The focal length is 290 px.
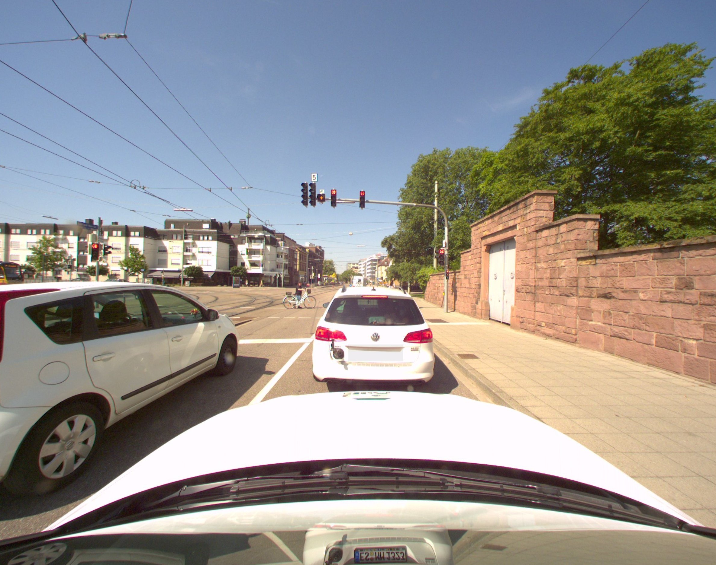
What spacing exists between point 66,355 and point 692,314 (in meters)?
7.26

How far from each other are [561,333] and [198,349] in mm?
7411

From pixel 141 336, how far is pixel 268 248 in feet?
235

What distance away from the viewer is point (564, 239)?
670 centimetres

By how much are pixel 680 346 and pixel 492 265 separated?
7048 millimetres

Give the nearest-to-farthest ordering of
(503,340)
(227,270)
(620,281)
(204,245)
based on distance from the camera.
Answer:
1. (620,281)
2. (503,340)
3. (204,245)
4. (227,270)

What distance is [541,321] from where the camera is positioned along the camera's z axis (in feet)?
24.7

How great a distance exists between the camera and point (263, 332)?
345 inches

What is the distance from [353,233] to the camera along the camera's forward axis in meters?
42.0

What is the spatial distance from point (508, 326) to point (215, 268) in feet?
220

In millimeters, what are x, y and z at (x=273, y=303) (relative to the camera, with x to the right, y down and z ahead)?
(-6010, 1450, 21009)

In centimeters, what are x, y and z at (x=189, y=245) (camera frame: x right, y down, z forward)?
(-3723, -819, 6569)

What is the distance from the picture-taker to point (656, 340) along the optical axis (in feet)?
15.1

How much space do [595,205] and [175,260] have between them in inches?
2888

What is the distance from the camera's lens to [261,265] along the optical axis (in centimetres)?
6958

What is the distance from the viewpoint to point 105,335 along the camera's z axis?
267cm

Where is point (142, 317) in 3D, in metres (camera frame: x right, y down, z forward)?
(-2.39, 0.38, 3.29)

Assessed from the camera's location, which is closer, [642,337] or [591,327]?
[642,337]

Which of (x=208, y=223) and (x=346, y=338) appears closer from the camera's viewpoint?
(x=346, y=338)

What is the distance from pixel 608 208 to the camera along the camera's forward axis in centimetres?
1127

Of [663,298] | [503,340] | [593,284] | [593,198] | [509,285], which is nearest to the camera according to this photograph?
[663,298]

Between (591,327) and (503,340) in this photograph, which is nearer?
(591,327)

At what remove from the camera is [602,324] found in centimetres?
566
